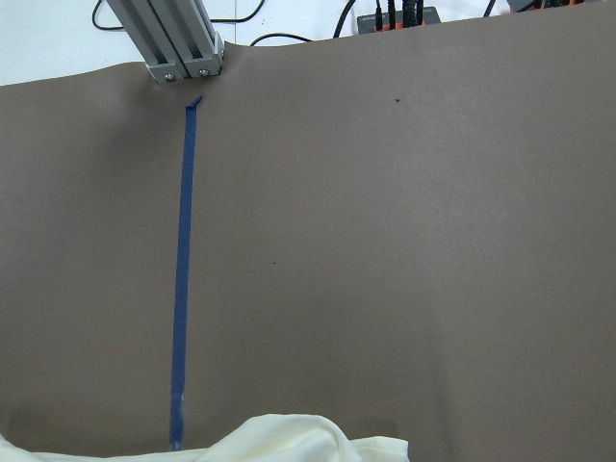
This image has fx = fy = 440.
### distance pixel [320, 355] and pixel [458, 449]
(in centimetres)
About 10.5 centimeters

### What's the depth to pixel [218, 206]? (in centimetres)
About 36.9 centimeters

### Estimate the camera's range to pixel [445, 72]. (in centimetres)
About 38.9 centimeters

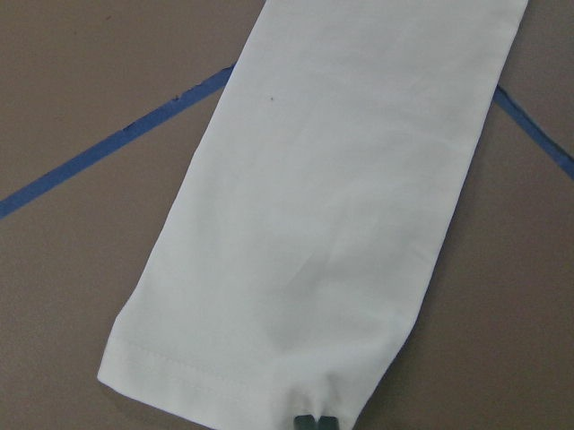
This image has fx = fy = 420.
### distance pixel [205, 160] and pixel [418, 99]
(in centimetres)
About 11.0 centimeters

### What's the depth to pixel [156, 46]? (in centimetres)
About 23.8 centimeters

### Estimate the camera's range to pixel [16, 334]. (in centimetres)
About 19.1 centimeters

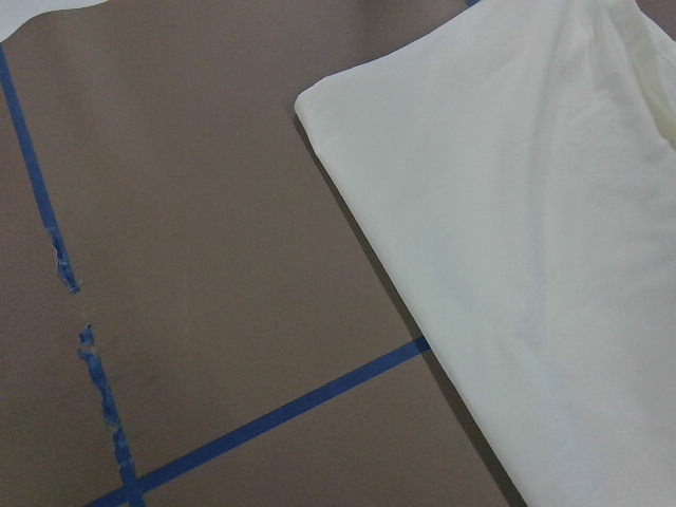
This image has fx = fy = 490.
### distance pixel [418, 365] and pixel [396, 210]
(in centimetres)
About 11.5 centimeters

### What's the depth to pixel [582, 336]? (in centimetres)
About 33.2 centimeters

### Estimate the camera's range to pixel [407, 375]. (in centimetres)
About 33.0 centimeters

